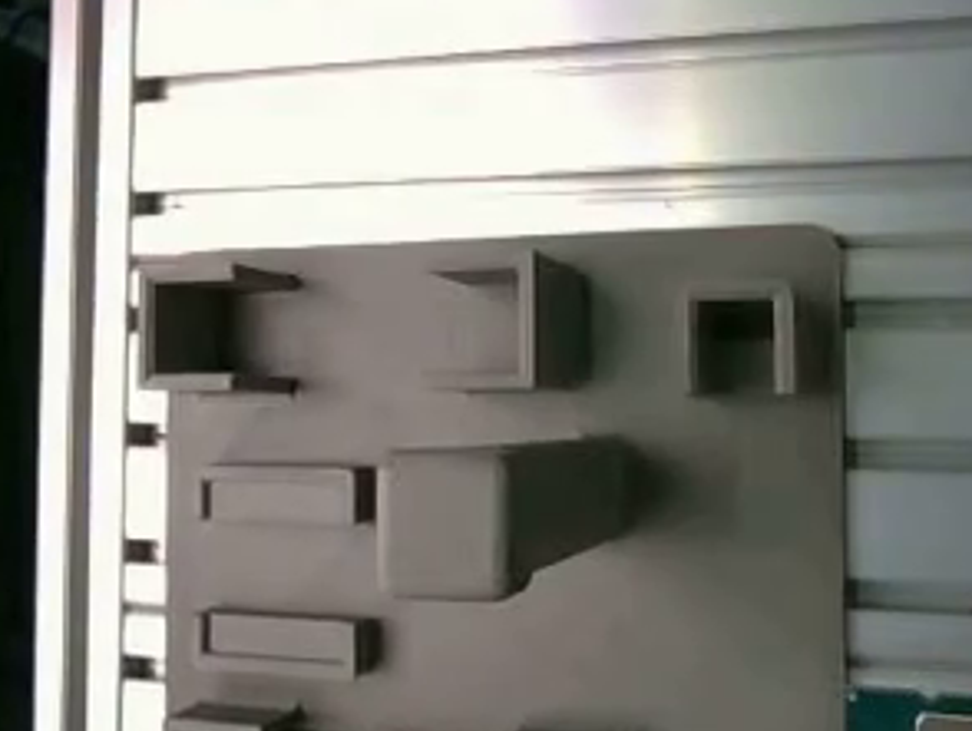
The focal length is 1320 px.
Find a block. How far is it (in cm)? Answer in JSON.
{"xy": [474, 517], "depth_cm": 23.5}
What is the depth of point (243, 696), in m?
0.37
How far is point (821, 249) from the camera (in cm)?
33.5
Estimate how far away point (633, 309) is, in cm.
35.0
